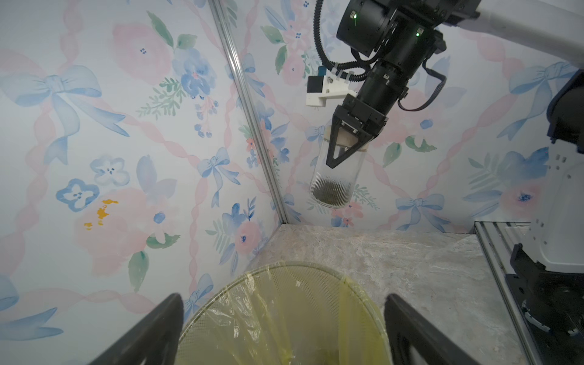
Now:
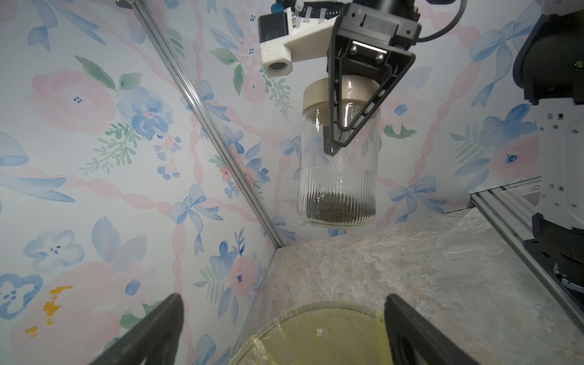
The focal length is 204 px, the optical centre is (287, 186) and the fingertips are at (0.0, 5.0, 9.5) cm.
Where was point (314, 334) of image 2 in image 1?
[293, 284]
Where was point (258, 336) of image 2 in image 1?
[251, 273]
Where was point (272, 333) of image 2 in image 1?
[262, 274]
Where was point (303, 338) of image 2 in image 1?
[284, 284]
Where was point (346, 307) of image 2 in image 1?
[322, 269]
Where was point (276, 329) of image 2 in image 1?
[265, 272]
